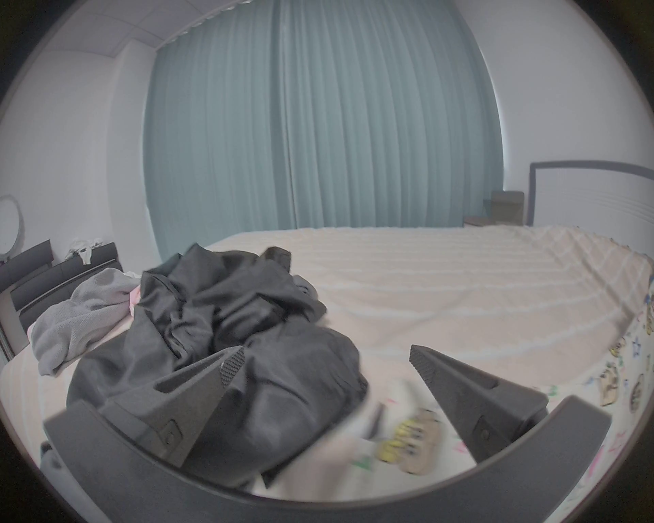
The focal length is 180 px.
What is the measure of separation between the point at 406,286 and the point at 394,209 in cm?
102.8

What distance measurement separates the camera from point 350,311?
0.244 meters

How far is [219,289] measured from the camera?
0.540ft

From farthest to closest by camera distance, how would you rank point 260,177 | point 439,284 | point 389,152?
point 260,177 > point 389,152 > point 439,284

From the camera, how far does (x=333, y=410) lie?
82 millimetres

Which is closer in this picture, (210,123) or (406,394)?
(406,394)

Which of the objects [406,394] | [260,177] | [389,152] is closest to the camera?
[406,394]

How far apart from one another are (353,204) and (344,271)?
3.030 feet

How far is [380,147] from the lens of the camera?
1042 millimetres

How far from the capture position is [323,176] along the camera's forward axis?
1.147 m

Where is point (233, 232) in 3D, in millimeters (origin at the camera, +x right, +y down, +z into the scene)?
(-781, -247, 1363)

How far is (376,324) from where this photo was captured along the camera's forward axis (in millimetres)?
211

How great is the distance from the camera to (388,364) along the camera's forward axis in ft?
0.497

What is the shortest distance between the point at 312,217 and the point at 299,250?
2.398ft

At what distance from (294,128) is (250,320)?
1319 millimetres

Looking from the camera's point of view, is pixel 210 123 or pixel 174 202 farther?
pixel 174 202

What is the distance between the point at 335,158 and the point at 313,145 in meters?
0.172

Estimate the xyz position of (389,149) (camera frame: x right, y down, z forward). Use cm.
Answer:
(42.6, -76.1, 103.8)

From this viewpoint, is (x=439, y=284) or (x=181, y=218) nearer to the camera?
(x=439, y=284)

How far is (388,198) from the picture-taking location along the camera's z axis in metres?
1.152

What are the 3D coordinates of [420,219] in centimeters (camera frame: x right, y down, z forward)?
(68.2, -30.6, 117.2)

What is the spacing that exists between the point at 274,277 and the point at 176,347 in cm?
12.4

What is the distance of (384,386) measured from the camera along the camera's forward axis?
5.11 inches
